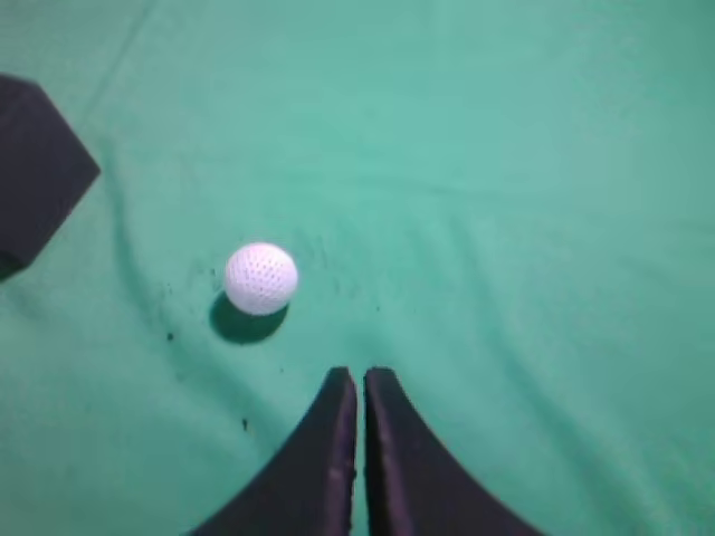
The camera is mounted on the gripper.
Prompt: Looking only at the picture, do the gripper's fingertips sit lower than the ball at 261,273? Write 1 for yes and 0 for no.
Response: 1

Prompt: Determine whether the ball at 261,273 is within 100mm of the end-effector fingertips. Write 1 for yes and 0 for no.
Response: 0

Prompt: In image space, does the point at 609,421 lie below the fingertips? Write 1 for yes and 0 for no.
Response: 1

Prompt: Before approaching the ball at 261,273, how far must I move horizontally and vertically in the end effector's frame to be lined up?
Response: 45mm left, 55mm down

